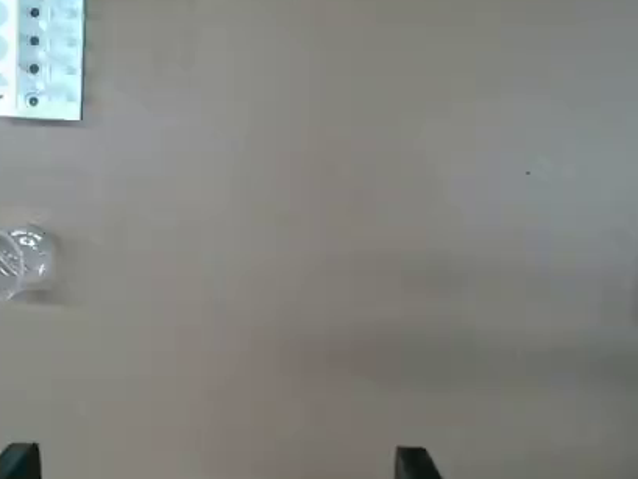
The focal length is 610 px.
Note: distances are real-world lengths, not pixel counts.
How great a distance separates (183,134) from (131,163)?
0.06 m

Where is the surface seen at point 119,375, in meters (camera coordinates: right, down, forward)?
(-0.216, 0.147, 0.632)

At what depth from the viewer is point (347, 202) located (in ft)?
2.11

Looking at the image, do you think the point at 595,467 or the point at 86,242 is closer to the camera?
the point at 86,242

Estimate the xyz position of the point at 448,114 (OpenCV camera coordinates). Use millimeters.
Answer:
(131, -128, 645)

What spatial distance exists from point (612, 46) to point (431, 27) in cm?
18.7

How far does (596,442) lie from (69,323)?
1.937 feet

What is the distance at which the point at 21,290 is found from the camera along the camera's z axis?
2.011 ft

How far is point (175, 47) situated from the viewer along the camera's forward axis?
0.61 meters

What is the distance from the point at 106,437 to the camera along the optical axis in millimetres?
636

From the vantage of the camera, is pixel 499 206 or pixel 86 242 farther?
pixel 499 206

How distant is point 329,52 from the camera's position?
2.061 feet

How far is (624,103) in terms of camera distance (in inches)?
26.09

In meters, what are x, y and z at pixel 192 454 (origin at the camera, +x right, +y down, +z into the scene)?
(-0.139, 0.237, 0.647)

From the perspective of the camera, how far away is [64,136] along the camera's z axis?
23.90 inches

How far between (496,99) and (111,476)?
57.8 cm

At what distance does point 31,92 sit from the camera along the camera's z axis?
59.5cm

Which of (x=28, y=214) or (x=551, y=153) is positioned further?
(x=551, y=153)

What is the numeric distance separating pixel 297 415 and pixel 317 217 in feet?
0.71

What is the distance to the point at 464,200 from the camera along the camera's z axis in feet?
2.15

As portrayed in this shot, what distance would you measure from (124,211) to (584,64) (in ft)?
1.64
